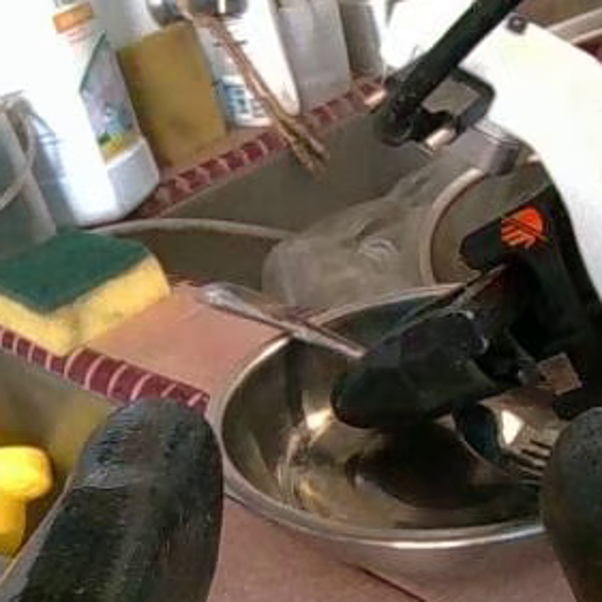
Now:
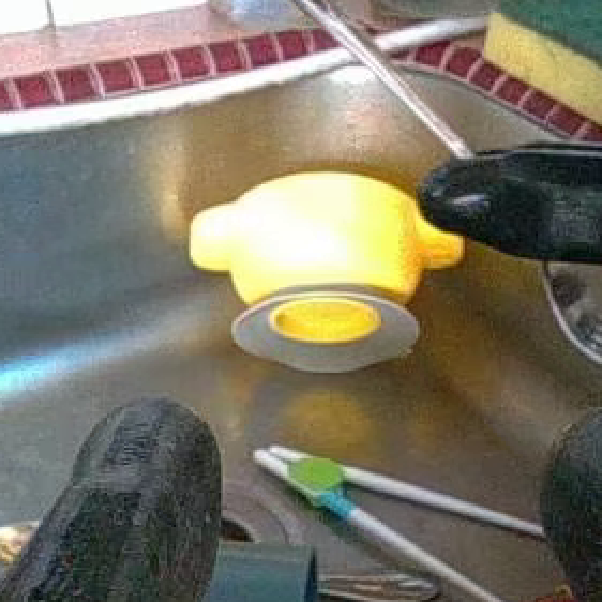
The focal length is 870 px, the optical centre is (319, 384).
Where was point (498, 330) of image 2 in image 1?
hidden
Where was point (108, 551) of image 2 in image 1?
on the gripper
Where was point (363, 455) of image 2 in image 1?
out of view
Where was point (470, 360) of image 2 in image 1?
hidden
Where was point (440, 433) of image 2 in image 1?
out of view
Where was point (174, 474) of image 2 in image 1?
on the gripper
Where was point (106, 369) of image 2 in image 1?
out of view
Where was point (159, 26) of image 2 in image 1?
out of view
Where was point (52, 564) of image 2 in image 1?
on the gripper
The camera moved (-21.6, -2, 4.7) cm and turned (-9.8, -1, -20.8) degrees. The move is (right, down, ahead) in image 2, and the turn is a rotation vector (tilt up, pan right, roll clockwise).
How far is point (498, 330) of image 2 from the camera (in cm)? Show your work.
Same point in image 1: hidden, so can't triangulate
Depth by eye ~ 45.3 cm
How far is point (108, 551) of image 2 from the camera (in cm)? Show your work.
Same point in image 1: it moves with the camera, so can't triangulate
Depth by eye ~ 7.3 cm
